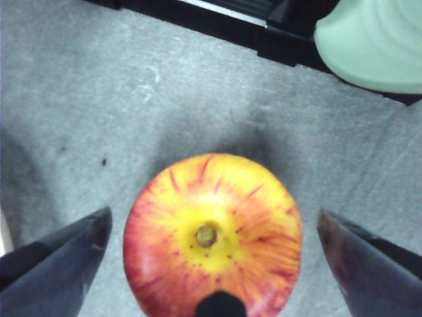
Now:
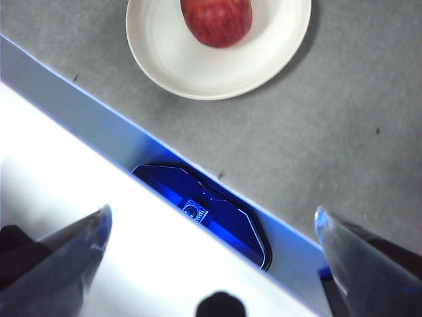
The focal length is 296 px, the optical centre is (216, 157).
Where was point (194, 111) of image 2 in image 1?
out of view
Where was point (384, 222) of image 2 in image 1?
out of view
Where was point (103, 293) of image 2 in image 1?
out of view
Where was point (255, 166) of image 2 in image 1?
out of view
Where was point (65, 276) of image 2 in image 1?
on the gripper
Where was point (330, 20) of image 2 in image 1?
hidden
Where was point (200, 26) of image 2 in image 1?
out of view
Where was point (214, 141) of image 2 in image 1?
out of view
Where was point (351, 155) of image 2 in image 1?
out of view
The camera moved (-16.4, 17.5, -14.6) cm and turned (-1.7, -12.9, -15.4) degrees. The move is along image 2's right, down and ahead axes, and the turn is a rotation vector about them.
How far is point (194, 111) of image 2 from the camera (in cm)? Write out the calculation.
Same point in image 1: out of view, so can't triangulate
Depth by eye: about 34.0 cm
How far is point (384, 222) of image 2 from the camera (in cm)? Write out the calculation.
Same point in image 1: out of view, so can't triangulate
Depth by eye: about 28.8 cm
